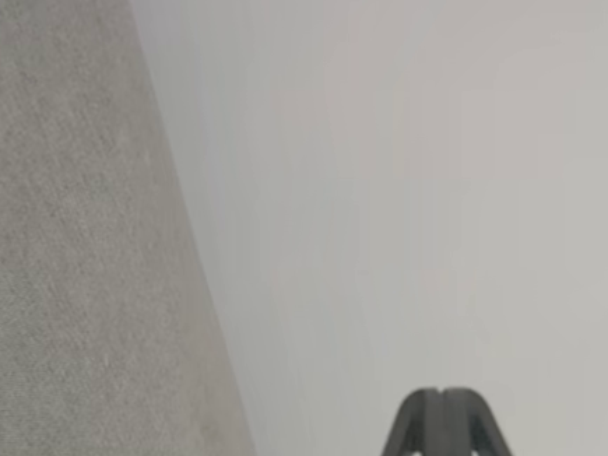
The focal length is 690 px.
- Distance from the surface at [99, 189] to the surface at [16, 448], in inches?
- 4.4in.
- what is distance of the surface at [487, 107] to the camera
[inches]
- 15.2in.
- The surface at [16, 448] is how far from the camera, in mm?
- 234mm.
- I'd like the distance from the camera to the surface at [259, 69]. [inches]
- 15.9in.
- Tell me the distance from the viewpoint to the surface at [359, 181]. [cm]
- 42.3cm.
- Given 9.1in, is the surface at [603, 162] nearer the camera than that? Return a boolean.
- False
